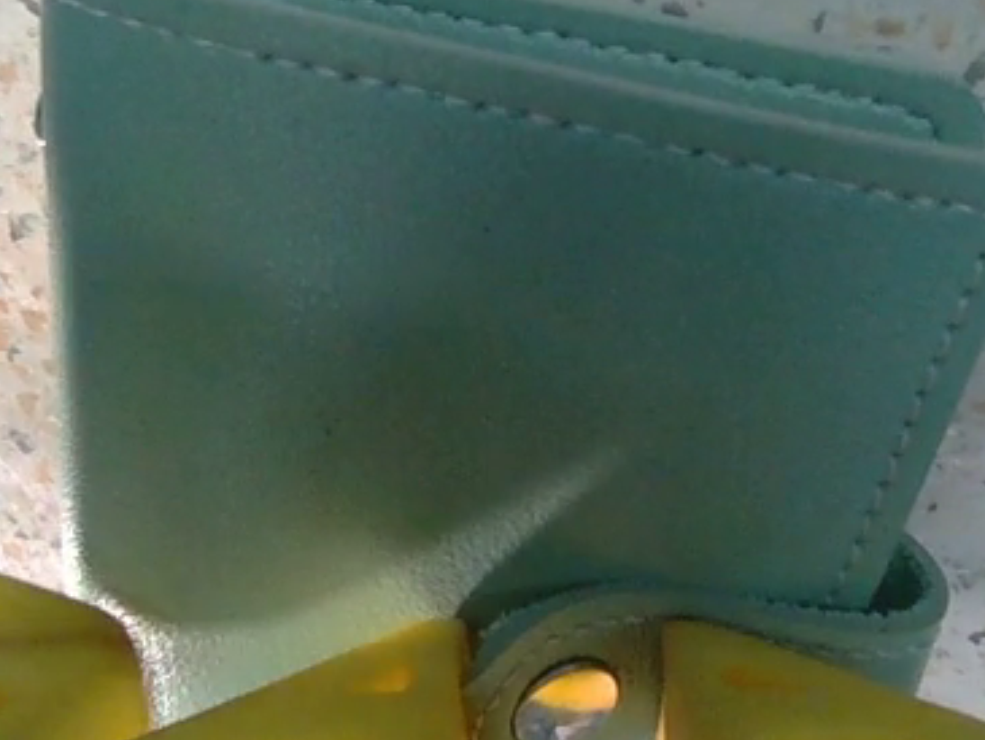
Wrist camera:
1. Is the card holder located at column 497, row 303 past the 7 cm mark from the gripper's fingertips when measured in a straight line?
no
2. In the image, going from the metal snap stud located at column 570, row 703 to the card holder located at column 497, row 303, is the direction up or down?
up
